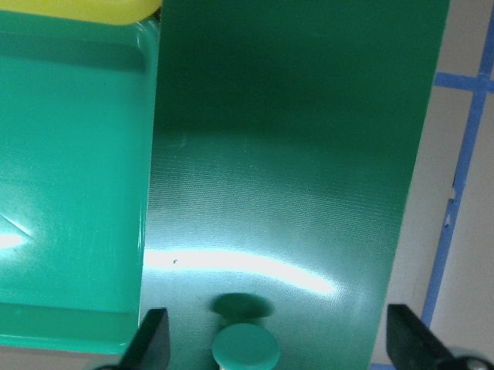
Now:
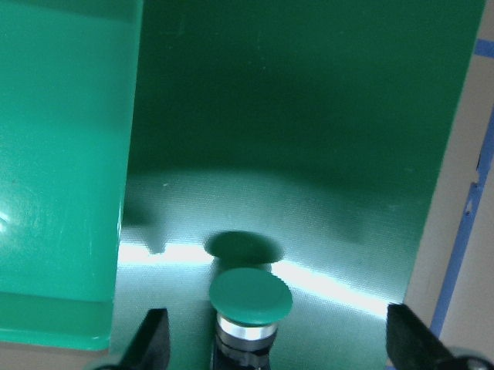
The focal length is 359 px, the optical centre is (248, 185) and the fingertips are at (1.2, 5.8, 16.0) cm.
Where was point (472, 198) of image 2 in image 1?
[450, 212]
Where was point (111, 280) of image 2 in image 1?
[134, 293]
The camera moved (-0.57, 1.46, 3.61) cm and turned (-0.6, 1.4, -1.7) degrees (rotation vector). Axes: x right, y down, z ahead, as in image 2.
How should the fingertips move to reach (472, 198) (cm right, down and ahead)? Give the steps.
In image 1: (450, 212)
Lens distortion: small
Without the rotation = (450, 212) rotated by (0.6, -1.4, 1.7) degrees = (438, 214)
Parallax in x = 438 - 472 = -34 px
Pixels from centre = 438 - 248 = 190 px
Depth = (focal length * move right - pixels from centre * move ahead) / parallax = (359 * (-0.57) - 190 * 3.61) / (-34) = (-204.63 - 685.9) / (-34) = -890.53 / (-34) = 26.2 cm
Right of the camera = (x - centre x) * depth / focal length = (472 - 248) * 26.2 / 359 = 16.3 cm
Down from the camera = (y - centre y) * depth / focal length = (198 - 185) * 26.2 / 359 = 0.9 cm
From the fingertips = (right, down, depth) - fingertips = (16.3, 0.9, 26.2) - (1.2, 5.8, 16.0) = (15.1, -4.9, 10.2) cm
Between the fingers? no
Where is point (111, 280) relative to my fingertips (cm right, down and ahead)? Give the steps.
In image 1: (134, 293)
Lens distortion: small, but the shift is too small to rely on once the turn is undone
Depth ~ 25.4 cm
Right of the camera = (x - centre x) * depth / focal length = (111 - 248) * 25.4 / 359 = -9.7 cm
Down from the camera = (y - centre y) * depth / focal length = (280 - 185) * 25.4 / 359 = 6.7 cm
From the fingertips = (right, down, depth) - fingertips = (-9.7, 6.7, 25.4) - (1.2, 5.8, 16.0) = (-10.9, 0.9, 9.4) cm
Between the fingers? no
